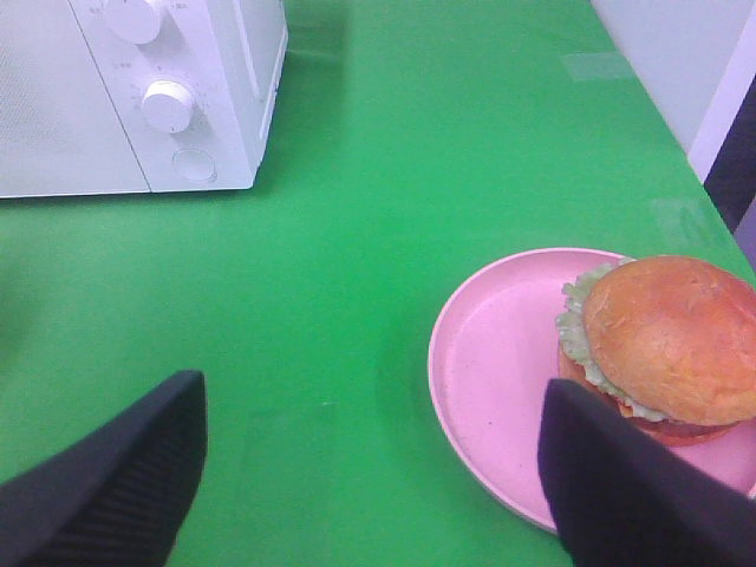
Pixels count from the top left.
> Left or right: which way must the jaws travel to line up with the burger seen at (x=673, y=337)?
The answer is right.
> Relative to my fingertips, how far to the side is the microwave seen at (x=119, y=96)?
Something like 7.4 inches to the left.
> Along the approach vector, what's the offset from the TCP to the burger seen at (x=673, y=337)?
About 5.9 inches, forward only.
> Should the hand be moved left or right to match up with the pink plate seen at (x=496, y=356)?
My answer: right.
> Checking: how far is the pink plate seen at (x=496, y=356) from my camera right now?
I'd say 15.3 inches.
